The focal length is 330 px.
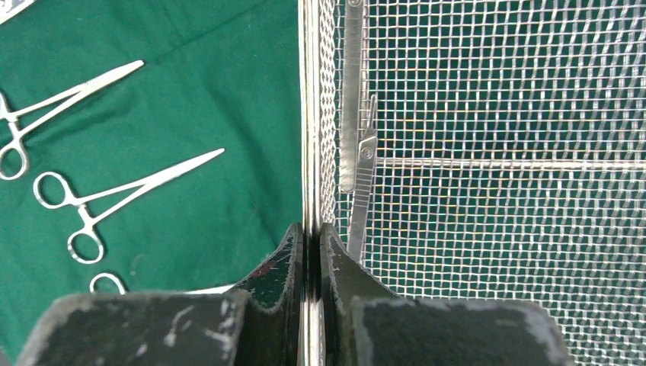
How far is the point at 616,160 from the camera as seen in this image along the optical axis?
17.3 cm

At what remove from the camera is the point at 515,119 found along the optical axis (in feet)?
0.580

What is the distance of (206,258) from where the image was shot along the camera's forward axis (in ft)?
0.769

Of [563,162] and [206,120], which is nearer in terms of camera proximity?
[563,162]

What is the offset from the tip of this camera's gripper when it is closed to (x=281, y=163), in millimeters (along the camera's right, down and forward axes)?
(-22, -34, 57)

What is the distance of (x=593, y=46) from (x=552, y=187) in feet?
0.241

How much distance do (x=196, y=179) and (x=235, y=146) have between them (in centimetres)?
3.8

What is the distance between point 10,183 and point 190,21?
7.67 inches

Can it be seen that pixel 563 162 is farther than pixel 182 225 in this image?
No

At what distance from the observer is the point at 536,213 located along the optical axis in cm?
18.7

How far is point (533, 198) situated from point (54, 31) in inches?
12.34

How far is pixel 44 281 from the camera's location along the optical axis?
0.269 metres

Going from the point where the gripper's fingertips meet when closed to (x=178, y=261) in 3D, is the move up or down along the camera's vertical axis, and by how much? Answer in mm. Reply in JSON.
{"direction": "down", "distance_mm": 35}

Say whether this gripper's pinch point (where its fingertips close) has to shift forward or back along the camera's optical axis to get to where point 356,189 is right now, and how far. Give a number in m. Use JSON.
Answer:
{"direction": "forward", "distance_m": 0.041}

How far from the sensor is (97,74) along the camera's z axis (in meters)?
0.213

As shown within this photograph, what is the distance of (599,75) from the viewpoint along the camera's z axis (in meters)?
0.165

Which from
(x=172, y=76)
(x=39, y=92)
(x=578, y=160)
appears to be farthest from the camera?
(x=39, y=92)

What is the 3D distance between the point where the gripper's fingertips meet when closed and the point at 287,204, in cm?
6.7

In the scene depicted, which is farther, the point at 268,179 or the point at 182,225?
the point at 182,225

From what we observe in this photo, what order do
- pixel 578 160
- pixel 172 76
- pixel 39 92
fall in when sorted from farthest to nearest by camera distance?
pixel 39 92
pixel 172 76
pixel 578 160

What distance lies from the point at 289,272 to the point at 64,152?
0.766ft

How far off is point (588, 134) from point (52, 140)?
0.340 metres

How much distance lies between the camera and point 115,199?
236 millimetres

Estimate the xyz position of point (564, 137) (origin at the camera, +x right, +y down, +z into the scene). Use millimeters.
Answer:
(129, -25, 175)

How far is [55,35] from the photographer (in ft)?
0.694

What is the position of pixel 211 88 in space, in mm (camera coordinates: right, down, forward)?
(-69, -59, 202)

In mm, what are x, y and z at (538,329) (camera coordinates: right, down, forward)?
(21, 14, 32)
